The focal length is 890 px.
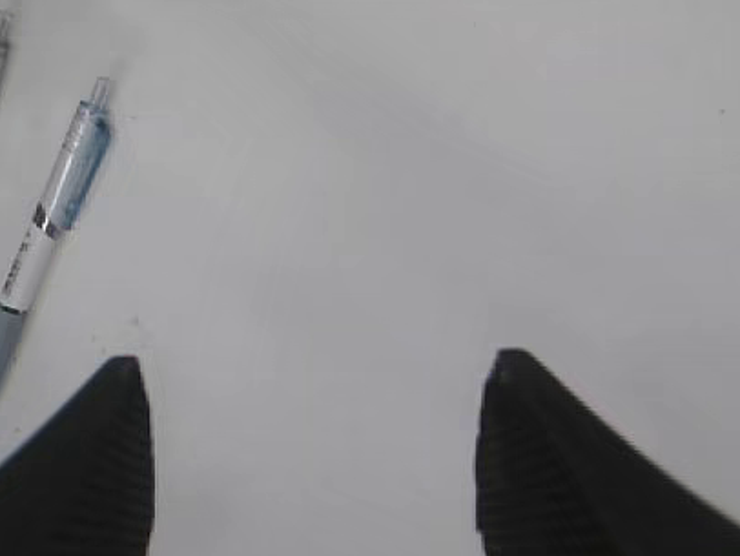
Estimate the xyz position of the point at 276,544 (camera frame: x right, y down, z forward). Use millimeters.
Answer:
(-38, 105, 367)

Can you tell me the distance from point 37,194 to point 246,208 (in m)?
0.083

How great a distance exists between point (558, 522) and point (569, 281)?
27.3 cm

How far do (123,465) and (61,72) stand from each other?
10.79 inches

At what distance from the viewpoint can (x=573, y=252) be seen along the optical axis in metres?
0.356

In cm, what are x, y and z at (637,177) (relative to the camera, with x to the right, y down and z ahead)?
(10.4, -3.9, 35.3)

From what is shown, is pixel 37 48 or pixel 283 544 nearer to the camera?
pixel 37 48

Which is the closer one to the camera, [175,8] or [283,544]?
[175,8]

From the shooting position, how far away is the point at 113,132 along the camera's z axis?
344 mm

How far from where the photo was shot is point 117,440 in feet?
0.331

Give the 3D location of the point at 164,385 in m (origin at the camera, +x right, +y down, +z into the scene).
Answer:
(-0.081, 0.043, 0.357)

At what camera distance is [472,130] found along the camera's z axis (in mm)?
349

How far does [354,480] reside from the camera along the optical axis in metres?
0.364

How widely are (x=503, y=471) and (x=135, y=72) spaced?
27.6 centimetres

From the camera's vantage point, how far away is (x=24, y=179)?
345 millimetres

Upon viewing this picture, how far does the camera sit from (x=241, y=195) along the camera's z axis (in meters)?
0.349

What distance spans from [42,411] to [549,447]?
11.95 inches

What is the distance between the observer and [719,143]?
353 millimetres

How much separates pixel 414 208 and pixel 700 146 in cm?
11.3

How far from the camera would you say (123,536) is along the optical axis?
0.105 meters
